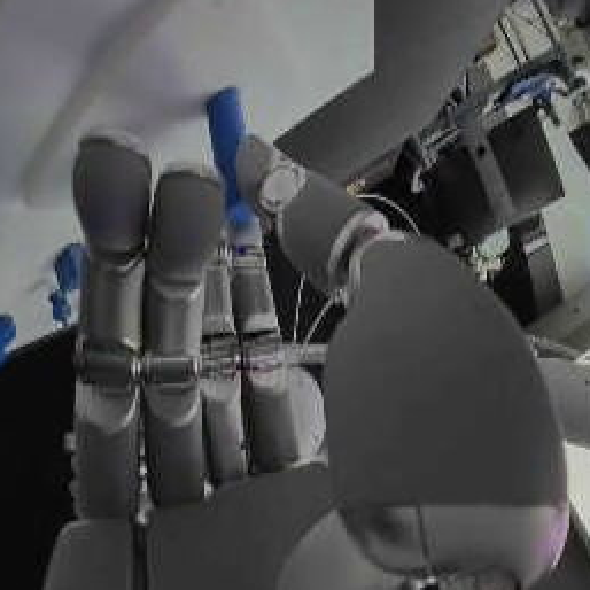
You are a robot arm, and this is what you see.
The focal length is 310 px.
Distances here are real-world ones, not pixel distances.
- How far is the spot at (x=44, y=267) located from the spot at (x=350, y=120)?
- 277 millimetres
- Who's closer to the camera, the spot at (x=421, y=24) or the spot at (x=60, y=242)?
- the spot at (x=60, y=242)
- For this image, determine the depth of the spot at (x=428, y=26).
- 171 millimetres
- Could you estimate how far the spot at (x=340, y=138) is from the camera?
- 328 millimetres
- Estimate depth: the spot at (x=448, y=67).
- 270 millimetres
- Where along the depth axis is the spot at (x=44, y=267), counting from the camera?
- 152 millimetres
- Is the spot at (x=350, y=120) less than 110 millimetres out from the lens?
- no
